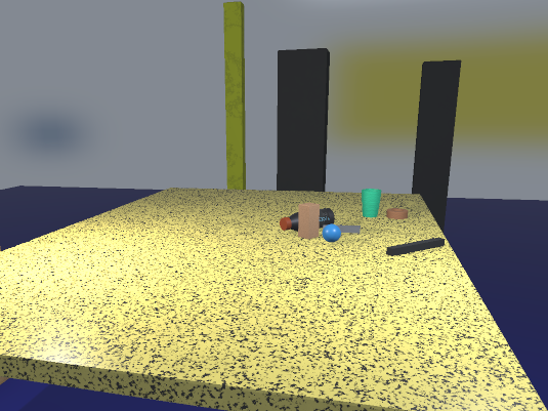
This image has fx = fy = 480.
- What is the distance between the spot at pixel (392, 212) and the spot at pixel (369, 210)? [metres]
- 0.060 metres.
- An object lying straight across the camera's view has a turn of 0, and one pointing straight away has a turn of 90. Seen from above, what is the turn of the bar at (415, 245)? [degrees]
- 32°.
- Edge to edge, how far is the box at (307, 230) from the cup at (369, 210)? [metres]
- 0.249 metres.
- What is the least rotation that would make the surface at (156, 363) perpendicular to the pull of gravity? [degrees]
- 0°.
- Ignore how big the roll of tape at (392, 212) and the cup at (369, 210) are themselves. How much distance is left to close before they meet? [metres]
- 0.021 metres.
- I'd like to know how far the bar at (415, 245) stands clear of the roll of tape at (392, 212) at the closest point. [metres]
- 0.249 metres.
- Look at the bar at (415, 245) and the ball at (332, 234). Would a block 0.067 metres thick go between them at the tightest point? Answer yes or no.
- Yes.
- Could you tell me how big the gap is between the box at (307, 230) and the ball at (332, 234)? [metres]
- 0.029 metres.
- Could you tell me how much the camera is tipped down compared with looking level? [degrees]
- 11°.
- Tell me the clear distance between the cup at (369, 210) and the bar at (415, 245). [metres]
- 0.279 metres.
